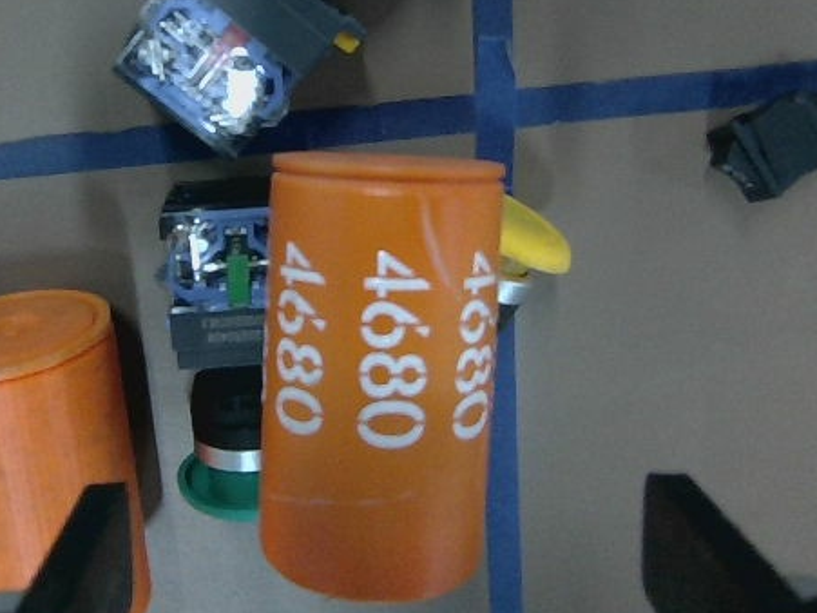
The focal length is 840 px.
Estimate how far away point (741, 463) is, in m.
0.248
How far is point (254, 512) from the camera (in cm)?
19.8
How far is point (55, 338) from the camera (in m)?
0.188
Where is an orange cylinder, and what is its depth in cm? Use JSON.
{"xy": [381, 394], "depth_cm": 14.2}
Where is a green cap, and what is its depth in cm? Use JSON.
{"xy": [214, 488], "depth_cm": 20.3}
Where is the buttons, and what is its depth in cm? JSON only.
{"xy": [249, 40], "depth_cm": 17.6}
